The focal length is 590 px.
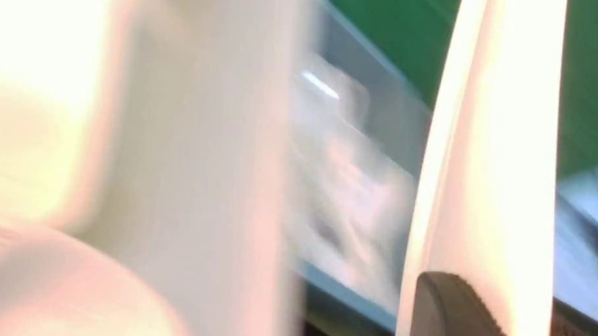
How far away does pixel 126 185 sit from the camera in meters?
0.364

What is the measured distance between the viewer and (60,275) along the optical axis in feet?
0.861

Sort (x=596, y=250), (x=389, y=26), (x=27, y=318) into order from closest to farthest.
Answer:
(x=27, y=318)
(x=389, y=26)
(x=596, y=250)

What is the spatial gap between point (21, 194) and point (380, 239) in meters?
0.393

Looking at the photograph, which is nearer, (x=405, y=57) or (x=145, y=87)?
(x=145, y=87)

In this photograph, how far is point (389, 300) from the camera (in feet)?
1.917

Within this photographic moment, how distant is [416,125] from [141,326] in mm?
492

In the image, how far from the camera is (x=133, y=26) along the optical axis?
0.409 metres

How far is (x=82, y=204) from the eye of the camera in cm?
33.4

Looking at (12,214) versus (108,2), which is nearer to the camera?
(12,214)

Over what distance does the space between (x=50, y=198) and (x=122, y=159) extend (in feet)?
0.191

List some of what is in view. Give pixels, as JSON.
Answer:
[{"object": "plate", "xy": [496, 144]}]

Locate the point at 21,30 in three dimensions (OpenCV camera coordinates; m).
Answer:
(-0.170, -0.085, 0.351)

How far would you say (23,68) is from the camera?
34.5 cm

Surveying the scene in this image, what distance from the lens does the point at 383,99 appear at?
69.0cm

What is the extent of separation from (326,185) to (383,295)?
11.8 centimetres

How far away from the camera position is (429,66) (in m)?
0.659

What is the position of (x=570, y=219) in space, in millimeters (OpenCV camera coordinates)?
(399, 77, 912)
